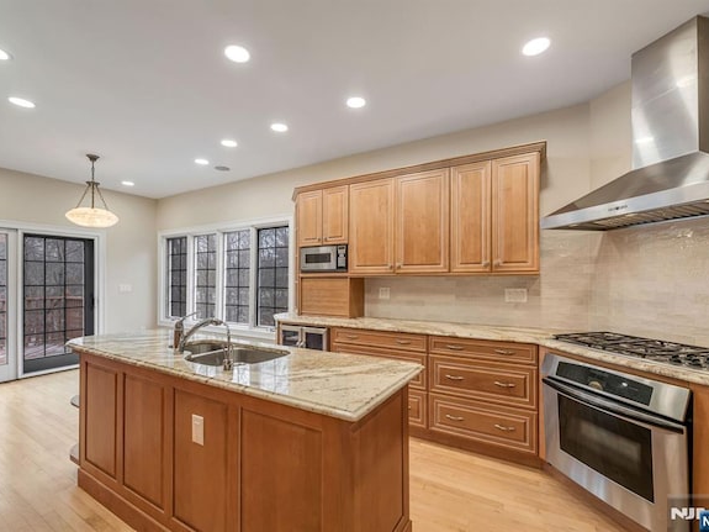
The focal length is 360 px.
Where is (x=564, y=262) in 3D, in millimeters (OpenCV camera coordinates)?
(1735, -30, 2968)

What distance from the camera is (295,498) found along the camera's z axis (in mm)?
1410

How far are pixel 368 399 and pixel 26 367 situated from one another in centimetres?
588

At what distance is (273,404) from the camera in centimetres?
146

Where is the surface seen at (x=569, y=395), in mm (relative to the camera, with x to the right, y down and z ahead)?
(1339, 808, 2238)

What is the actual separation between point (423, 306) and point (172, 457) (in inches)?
100

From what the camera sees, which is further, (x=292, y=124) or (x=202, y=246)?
(x=202, y=246)

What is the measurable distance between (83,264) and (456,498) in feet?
19.8

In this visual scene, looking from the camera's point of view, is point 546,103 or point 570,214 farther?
point 546,103

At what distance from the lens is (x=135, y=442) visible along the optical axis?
1986 millimetres

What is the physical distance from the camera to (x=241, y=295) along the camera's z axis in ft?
17.5

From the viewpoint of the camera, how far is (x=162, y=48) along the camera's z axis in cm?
221

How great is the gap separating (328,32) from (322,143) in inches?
68.7

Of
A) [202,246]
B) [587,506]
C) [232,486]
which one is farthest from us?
[202,246]

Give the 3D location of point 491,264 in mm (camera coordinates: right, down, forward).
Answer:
(1156, -10, 3024)

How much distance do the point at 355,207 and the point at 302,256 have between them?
85cm

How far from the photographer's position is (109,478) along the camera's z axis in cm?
215

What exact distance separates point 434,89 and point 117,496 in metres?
3.42

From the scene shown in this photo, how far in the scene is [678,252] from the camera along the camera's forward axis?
2.30m

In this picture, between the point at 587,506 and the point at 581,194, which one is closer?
the point at 587,506

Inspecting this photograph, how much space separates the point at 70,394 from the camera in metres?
4.24

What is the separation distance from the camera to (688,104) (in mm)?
2076

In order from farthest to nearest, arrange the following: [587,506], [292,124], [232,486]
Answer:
[292,124], [587,506], [232,486]
